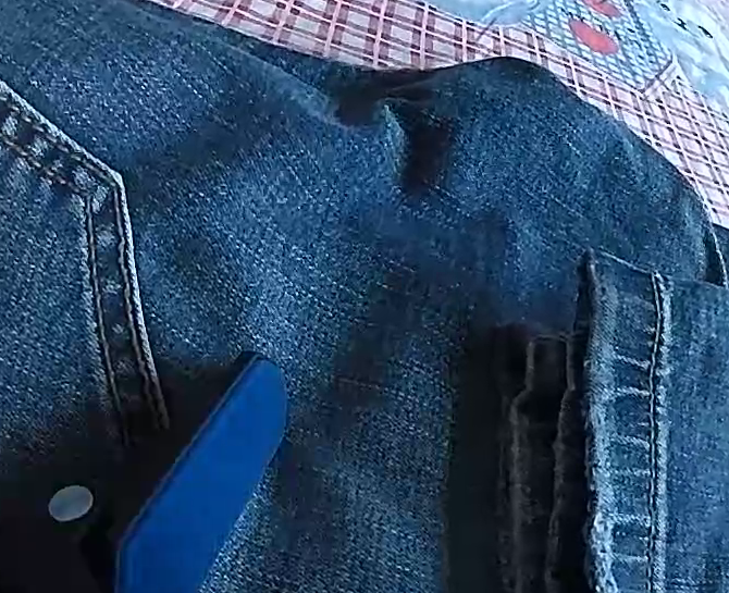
The estimated depth of pixel (248, 206) from the camera is 13 centimetres.
The distance from pixel (13, 419) to pixel (39, 309) is 2 centimetres.
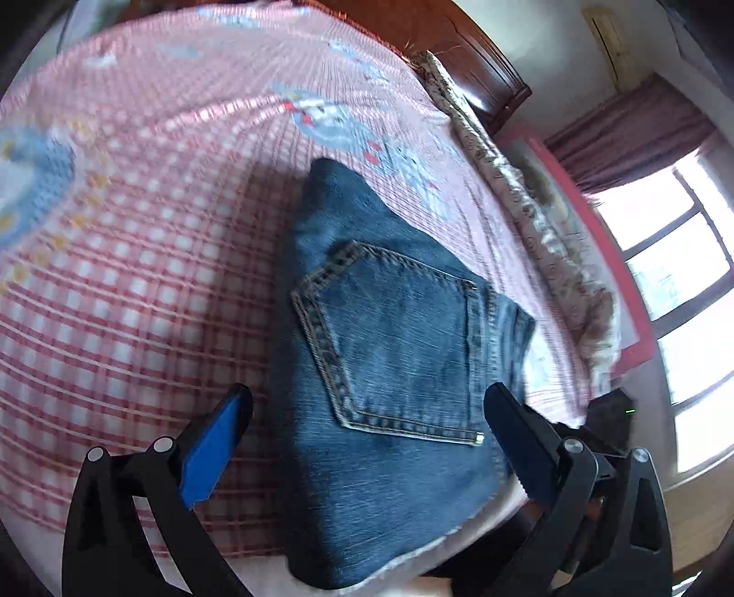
The estimated depth of pixel (141, 244) from the camera is 10 centimetres.
The distance from pixel (141, 244) to pixel (404, 288) is 15 centimetres.
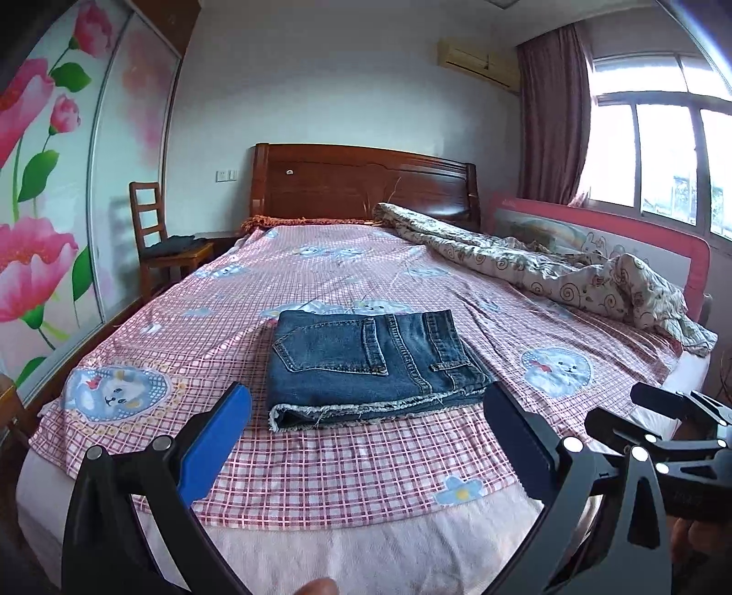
The estimated depth of pixel (372, 289) from the camera is 72 centimetres.
The distance from pixel (237, 261) to pixel (171, 126) is 176 centimetres.
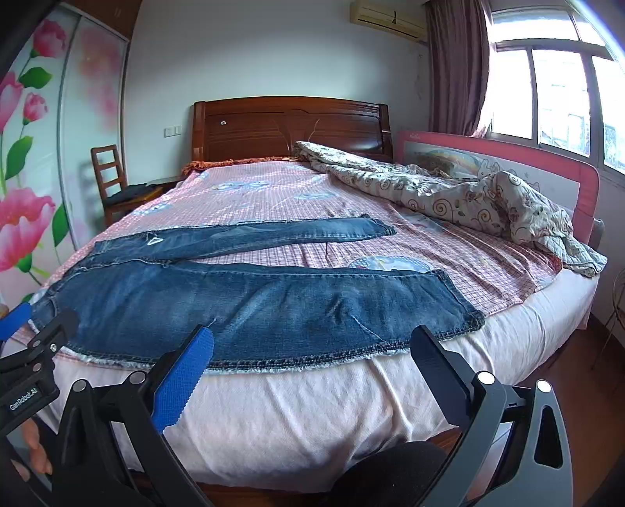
The estimated depth of pixel (350, 161) from the camera is 147 centimetres.
The distance from pixel (379, 155) to pixel (350, 161) is 90 centimetres.
